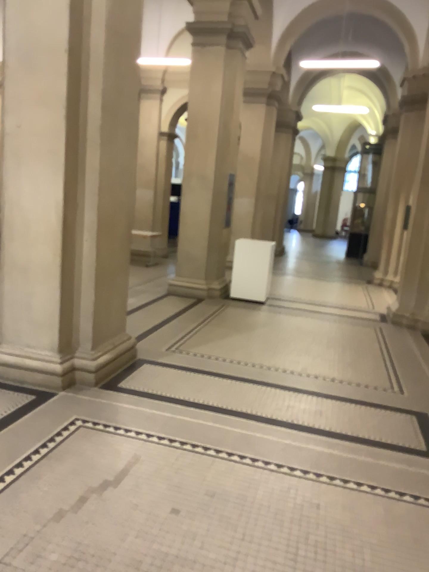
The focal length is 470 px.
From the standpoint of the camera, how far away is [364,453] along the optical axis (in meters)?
3.16

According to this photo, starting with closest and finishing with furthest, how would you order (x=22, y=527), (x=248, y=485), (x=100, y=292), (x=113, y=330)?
(x=22, y=527) → (x=248, y=485) → (x=100, y=292) → (x=113, y=330)

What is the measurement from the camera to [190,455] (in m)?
2.94

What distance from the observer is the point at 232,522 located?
237 centimetres

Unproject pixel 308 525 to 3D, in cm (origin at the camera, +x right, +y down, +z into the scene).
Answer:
(49, 126, 241)

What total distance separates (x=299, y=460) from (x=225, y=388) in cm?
115

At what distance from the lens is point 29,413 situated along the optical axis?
3279 millimetres

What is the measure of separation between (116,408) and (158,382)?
63 centimetres

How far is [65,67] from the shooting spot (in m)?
3.46

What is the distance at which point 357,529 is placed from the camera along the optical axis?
240cm

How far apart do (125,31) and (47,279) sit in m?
2.01

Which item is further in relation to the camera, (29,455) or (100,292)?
(100,292)

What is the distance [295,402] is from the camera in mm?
3893

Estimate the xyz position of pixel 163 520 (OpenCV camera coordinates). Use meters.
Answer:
(-0.25, 1.20, 2.33)

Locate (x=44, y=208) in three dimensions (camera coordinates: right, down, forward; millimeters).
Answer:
(-1303, -554, 3609)

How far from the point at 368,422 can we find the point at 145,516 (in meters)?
2.01

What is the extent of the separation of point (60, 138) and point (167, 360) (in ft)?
7.35

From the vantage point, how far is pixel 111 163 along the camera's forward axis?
155 inches

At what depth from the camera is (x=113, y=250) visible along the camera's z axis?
4176mm

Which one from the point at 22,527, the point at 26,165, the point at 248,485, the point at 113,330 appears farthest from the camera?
the point at 113,330

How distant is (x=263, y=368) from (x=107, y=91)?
2.84 meters

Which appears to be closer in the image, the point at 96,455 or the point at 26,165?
the point at 96,455

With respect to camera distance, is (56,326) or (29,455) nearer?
(29,455)
